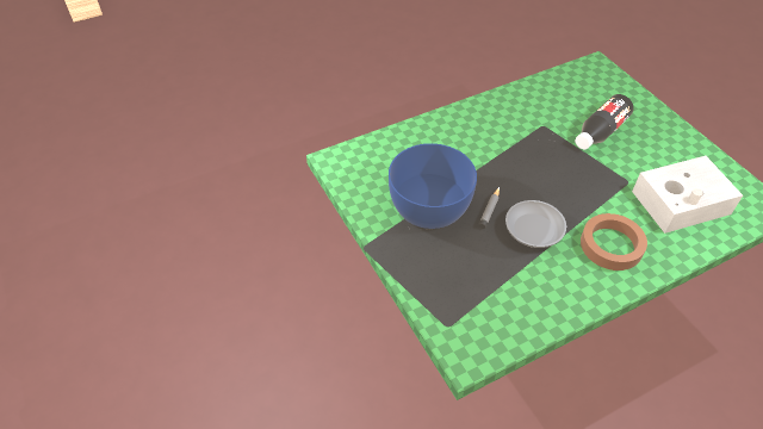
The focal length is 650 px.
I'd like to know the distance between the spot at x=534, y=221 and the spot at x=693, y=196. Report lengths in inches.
10.4
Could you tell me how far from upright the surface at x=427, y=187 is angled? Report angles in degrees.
90
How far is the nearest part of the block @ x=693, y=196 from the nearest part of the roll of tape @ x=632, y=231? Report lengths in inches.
2.0
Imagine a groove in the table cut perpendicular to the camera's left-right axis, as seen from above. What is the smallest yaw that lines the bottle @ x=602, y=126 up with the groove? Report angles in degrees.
43
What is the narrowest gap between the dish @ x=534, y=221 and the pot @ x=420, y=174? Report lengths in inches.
2.6
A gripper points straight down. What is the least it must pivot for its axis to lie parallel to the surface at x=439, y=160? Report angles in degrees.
8
